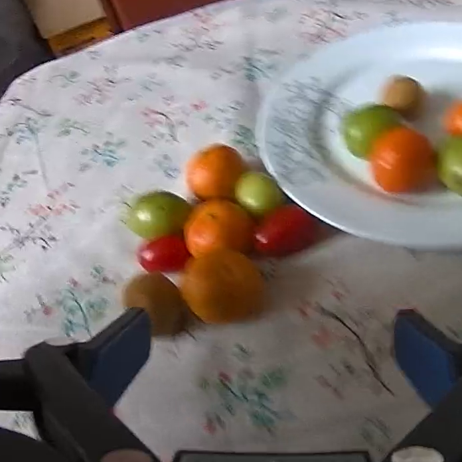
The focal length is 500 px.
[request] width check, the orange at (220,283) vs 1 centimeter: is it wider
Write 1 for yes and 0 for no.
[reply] 1
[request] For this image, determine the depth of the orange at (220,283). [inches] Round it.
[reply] about 8 inches
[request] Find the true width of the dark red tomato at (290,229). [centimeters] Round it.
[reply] about 3 centimeters
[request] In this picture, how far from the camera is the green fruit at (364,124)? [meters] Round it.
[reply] about 0.25 meters
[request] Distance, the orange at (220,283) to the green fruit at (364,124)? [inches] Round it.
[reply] about 4 inches
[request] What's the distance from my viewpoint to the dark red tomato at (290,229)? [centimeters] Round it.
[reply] about 23 centimeters
